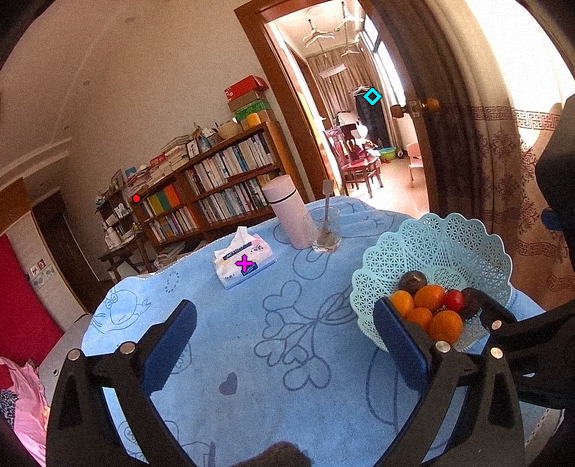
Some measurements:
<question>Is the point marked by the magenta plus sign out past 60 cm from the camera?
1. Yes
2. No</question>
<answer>2.</answer>
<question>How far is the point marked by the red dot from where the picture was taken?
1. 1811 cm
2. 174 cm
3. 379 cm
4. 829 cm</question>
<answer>2.</answer>
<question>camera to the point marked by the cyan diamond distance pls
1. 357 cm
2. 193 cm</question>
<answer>1.</answer>
